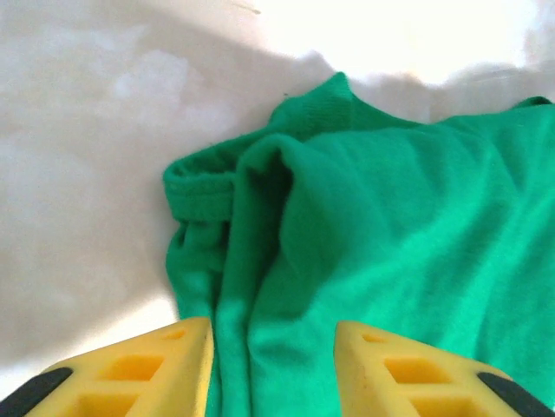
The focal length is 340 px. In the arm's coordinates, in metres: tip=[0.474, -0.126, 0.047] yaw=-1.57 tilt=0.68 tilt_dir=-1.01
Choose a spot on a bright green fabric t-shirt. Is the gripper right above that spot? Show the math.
Bright green fabric t-shirt: at (348, 210)
Going straight down, the gripper lands at: (269, 332)
Offset right in the image ≈ 0.014 m
Offset up in the image ≈ 0.035 m
Image right, in the arm's axes = (cos(yaw), sin(yaw)) = (cos(-1.57), sin(-1.57)) = (0.001, -1.000)
Image up, in the arm's axes = (-sin(yaw), cos(yaw)) = (1.000, 0.001)
Move = offset right · image right + offset up · image up = 0.014 · (0.001, -1.000) + 0.035 · (1.000, 0.001) = (0.035, -0.014) m
New position = tip + move = (0.474, -0.126) + (0.035, -0.014) = (0.509, -0.140) m
Length of the move = √(0.035² + (-0.014)²) = 0.038 m
Lined up (within 0.02 m)? 0.038 ≥ 0.02, so no
